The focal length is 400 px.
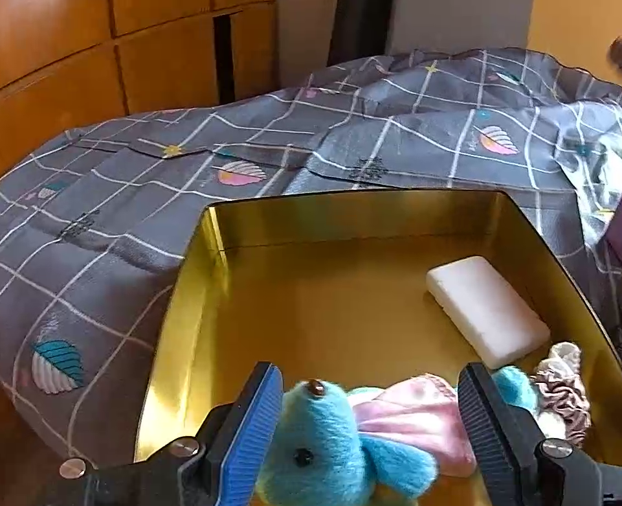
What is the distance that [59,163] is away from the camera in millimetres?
607

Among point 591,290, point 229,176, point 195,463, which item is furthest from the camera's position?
point 229,176

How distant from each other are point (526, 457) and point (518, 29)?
109.1 centimetres

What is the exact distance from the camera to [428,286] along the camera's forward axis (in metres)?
0.31

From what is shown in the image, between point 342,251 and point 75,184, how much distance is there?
0.44 m

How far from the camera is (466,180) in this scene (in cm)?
43.5

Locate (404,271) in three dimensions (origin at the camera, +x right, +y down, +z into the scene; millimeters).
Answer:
(81, 16, 336)

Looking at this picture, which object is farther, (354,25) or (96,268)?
(354,25)

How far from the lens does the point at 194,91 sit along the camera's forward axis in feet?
3.52

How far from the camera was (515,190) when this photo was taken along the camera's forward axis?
0.41 m

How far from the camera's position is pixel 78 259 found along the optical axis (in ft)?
1.26

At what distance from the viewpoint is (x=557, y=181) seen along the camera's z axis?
443mm

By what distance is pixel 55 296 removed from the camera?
1.105ft

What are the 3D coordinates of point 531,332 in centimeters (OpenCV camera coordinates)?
(15.9, 5.8, 25.3)

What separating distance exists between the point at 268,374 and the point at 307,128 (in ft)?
1.77

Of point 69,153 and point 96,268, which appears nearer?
point 96,268

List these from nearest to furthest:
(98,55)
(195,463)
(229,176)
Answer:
1. (195,463)
2. (229,176)
3. (98,55)

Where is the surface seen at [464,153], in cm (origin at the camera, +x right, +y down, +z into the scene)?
(21.0, -14.1, 51.2)

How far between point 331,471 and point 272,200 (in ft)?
0.79

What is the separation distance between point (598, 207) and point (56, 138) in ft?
3.12

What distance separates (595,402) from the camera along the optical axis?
199 millimetres

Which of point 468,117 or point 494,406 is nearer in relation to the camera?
point 494,406

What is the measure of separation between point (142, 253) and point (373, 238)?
0.23 meters
